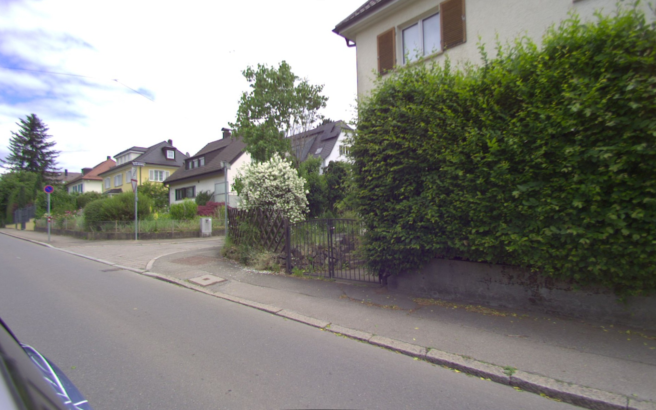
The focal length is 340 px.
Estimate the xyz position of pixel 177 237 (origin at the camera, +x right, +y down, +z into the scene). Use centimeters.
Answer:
(-807, 179, 1886)

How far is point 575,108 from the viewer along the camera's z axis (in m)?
3.81

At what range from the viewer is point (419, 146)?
4997 millimetres

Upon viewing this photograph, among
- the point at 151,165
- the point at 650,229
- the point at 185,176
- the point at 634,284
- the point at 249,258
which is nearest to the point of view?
the point at 650,229

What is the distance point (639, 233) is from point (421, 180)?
2505mm

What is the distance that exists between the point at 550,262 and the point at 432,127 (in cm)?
228

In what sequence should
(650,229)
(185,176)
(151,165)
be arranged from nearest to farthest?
(650,229)
(185,176)
(151,165)

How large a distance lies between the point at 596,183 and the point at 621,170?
0.78 feet

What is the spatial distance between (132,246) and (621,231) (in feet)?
61.4

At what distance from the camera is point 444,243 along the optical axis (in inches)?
192

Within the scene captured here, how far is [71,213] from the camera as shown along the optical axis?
1094 inches

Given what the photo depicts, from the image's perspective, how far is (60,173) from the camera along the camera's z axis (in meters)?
65.3

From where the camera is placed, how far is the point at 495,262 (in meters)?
4.61

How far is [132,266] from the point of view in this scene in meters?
10.5

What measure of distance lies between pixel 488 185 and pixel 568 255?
1165 mm

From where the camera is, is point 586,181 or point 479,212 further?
point 479,212

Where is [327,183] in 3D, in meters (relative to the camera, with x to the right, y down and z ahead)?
(0.21, -0.84, 14.67)

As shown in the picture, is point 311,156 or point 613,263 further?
point 311,156

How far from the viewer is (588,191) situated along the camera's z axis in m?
3.74

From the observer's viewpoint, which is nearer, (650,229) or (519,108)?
(650,229)

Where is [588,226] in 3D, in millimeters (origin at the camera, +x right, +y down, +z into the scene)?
(2975, 245, 3814)

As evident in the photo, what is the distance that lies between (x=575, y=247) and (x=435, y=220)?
5.17 ft

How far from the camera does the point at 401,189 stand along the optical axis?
5372 mm
